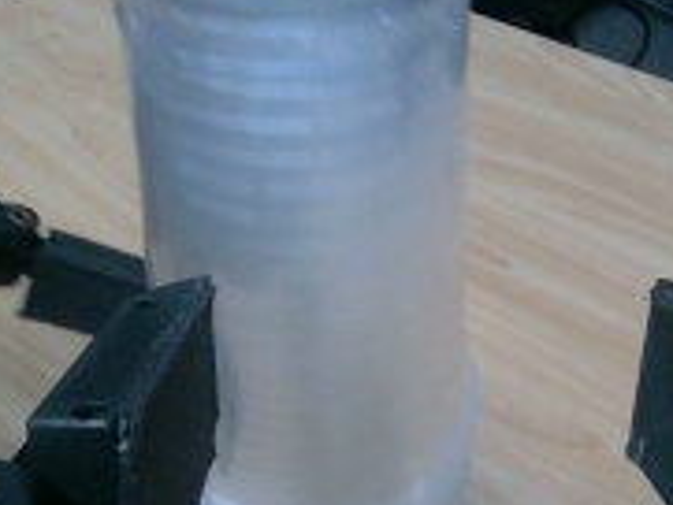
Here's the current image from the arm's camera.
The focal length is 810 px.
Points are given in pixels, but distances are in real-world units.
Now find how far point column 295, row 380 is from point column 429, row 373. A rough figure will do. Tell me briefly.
My estimate is 0.03 m.

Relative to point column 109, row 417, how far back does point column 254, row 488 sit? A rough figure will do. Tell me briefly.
Point column 254, row 488 is 0.08 m farther back.

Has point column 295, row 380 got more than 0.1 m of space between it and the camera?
yep

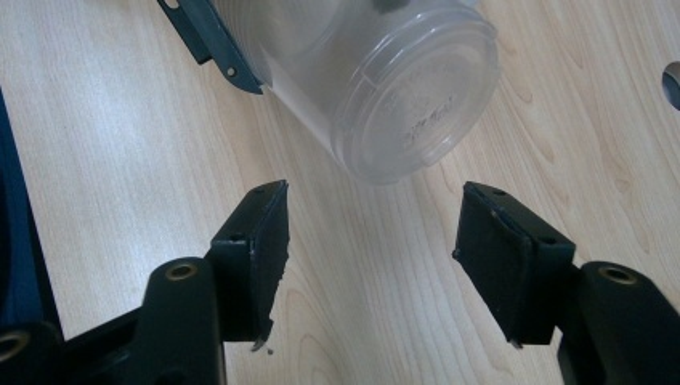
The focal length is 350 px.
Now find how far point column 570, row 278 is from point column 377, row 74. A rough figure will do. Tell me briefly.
My estimate is 0.06 m.

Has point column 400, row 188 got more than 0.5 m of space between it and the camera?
nope

